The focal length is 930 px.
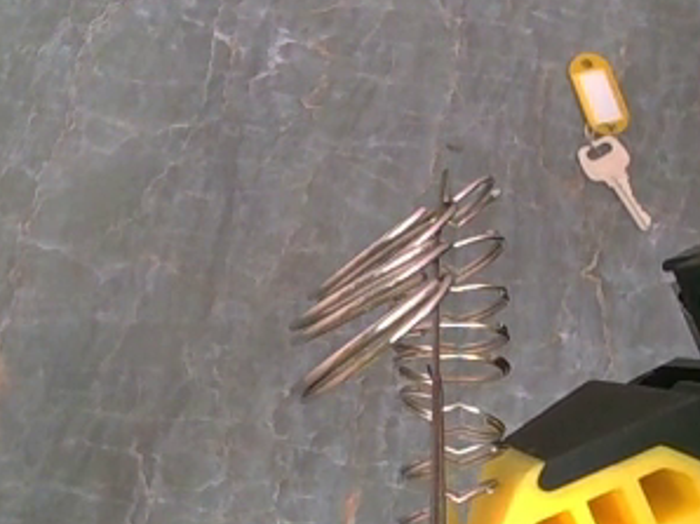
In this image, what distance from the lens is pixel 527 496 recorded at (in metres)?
0.177

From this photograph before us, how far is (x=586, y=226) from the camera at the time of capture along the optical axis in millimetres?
454

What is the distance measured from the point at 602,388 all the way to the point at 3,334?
0.303 meters

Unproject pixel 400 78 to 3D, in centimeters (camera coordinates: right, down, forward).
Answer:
(2.7, -9.3, 47.7)

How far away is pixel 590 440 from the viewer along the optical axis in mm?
176

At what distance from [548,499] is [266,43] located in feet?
1.152

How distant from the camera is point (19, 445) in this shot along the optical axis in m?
0.406

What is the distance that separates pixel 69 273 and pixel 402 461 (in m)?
0.175

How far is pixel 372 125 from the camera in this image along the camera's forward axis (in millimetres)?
467

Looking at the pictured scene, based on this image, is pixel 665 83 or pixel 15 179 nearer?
pixel 15 179

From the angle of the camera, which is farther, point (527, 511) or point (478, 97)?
point (478, 97)

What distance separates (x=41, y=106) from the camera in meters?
0.462

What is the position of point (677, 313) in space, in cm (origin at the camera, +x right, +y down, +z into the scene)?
(16.0, 2.5, 44.0)

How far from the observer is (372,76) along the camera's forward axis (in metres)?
0.477

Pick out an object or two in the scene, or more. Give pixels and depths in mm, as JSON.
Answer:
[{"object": "key", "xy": [614, 184], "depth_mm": 461}]

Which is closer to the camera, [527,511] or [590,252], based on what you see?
[527,511]

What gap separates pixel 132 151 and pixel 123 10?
0.079 meters

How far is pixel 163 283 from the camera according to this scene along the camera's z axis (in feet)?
1.423
